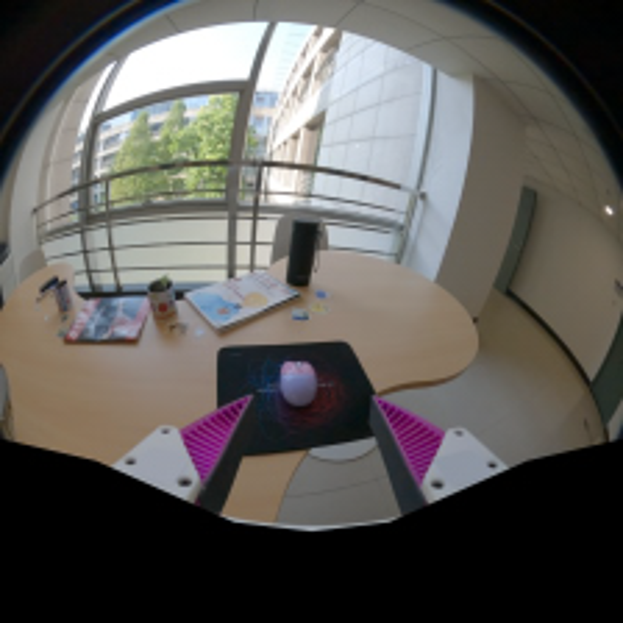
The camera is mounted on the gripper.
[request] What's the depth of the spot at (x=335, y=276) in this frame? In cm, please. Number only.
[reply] 89.4
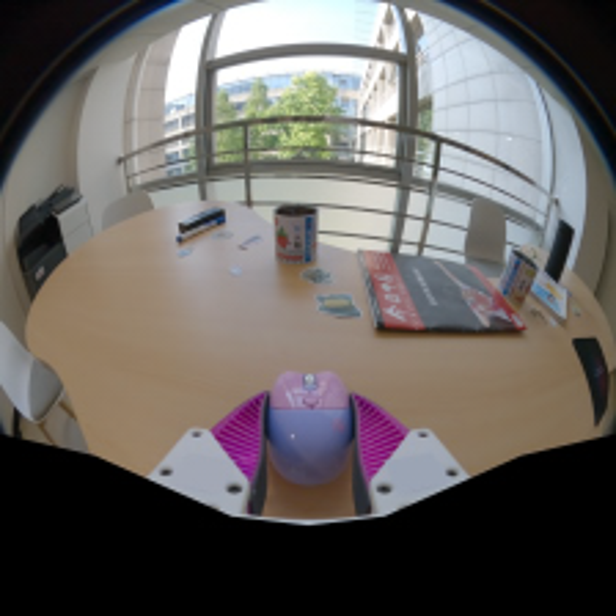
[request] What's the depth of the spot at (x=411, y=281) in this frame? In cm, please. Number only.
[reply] 35.3
